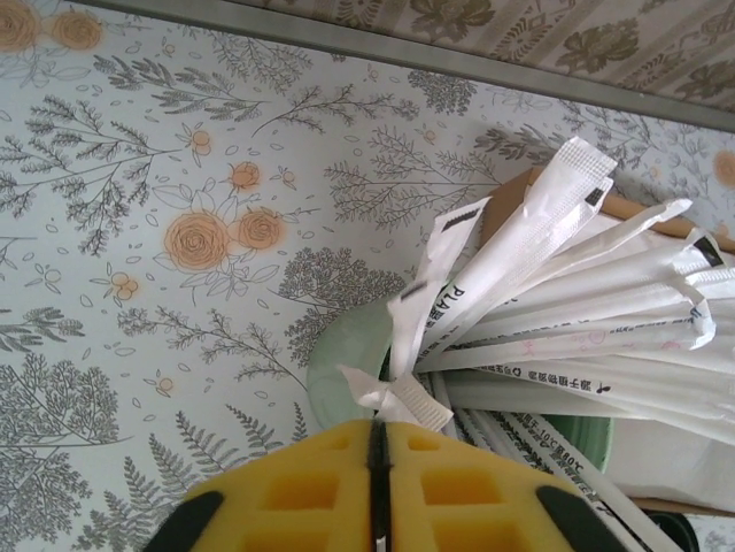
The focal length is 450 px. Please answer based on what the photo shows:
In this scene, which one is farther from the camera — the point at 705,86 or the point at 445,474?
the point at 705,86

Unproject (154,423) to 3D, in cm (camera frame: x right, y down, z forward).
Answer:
(-13.4, 9.1, 27.4)

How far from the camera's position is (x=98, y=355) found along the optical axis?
0.271m

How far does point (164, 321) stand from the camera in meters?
0.284

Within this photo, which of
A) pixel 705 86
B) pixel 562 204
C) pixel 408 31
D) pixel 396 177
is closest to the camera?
pixel 562 204

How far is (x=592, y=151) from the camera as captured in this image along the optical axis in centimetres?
12.1

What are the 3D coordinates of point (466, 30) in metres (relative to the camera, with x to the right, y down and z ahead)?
(0.080, -0.206, 0.371)

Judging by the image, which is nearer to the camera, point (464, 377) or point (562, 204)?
point (562, 204)

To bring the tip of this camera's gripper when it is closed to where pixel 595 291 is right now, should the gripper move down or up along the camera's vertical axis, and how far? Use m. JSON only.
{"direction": "up", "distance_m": 0.029}

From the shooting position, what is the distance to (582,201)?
12.9 cm

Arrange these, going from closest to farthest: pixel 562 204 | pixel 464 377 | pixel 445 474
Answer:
1. pixel 445 474
2. pixel 562 204
3. pixel 464 377

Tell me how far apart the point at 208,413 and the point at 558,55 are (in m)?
0.411

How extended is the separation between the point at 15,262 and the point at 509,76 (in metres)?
0.402

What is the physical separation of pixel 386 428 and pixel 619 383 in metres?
0.109

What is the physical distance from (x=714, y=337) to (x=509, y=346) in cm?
6.7

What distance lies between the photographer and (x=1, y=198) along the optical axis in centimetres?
26.9

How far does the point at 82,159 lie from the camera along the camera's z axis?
284 mm

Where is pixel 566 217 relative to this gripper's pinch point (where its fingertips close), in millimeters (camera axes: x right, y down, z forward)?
(57, -52, 40)

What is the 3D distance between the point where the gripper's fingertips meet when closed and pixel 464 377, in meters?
0.141

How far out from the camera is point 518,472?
0.223 ft

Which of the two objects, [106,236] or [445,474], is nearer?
[445,474]

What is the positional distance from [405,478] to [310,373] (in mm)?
236

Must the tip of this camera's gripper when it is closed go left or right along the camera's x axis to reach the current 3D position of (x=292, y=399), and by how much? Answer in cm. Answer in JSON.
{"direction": "left", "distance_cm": 5.5}

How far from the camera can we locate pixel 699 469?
0.320 m

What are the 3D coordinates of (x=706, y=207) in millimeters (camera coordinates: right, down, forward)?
(324, -67, 428)

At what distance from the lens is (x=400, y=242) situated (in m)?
0.335

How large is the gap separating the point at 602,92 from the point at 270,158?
0.326 metres
